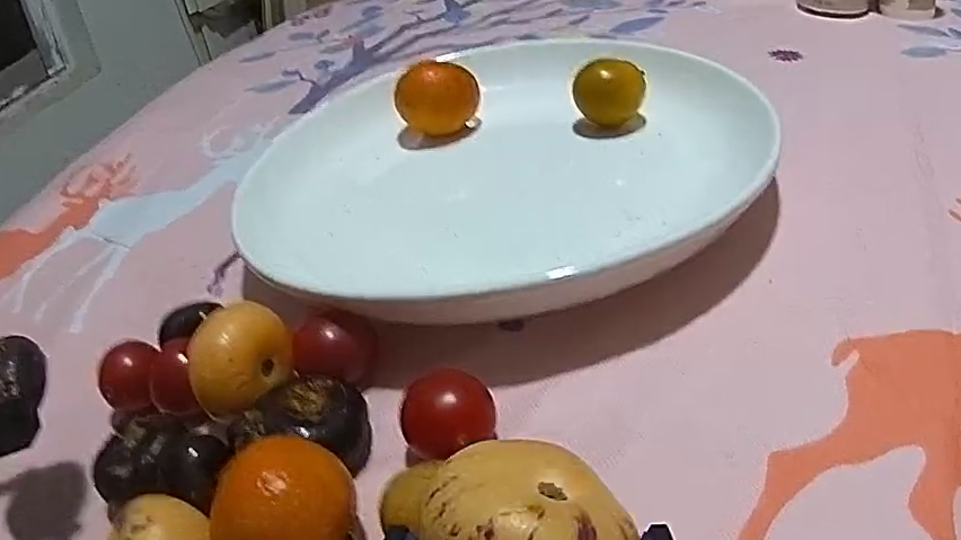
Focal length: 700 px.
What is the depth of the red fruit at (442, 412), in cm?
21.1
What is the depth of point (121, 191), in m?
0.44
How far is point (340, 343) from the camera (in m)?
0.24
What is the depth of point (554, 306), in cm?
23.4
